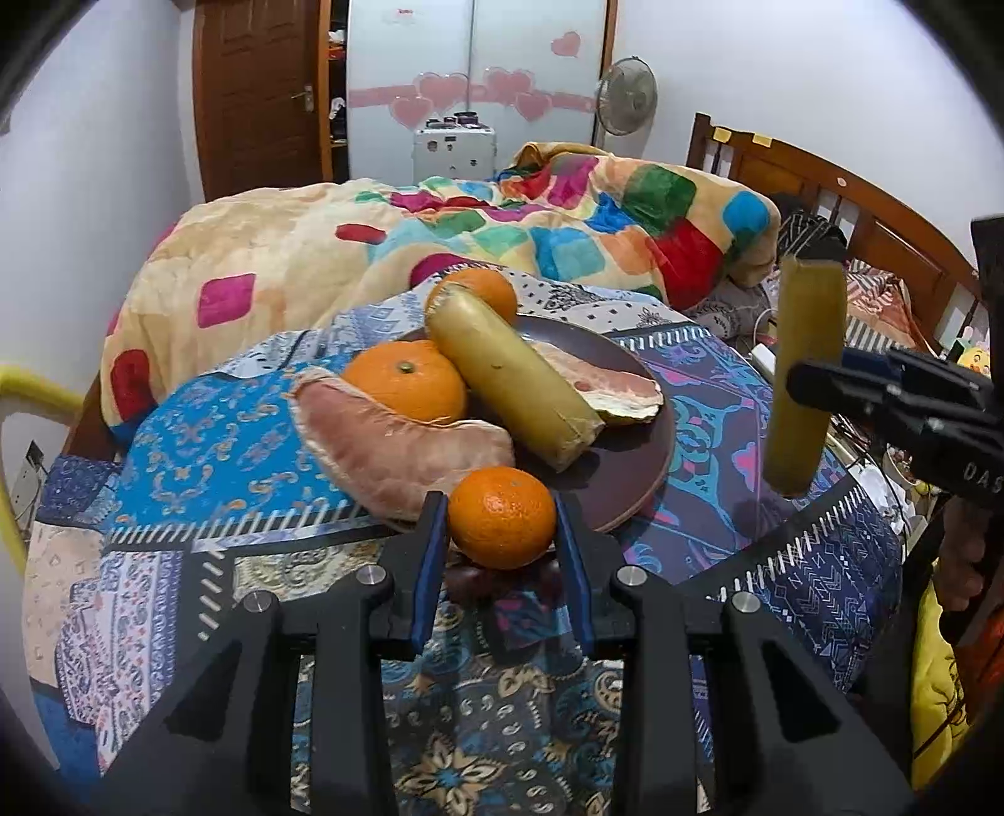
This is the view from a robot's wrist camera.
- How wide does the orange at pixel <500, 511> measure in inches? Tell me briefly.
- For the orange at pixel <500, 511>, the width is 1.2 inches.
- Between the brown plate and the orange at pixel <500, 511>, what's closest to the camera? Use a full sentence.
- Looking at the brown plate and the orange at pixel <500, 511>, the camera sits closer to the orange.
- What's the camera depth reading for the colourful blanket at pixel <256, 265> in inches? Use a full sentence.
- The camera is separated from the colourful blanket at pixel <256, 265> by 17.5 inches.
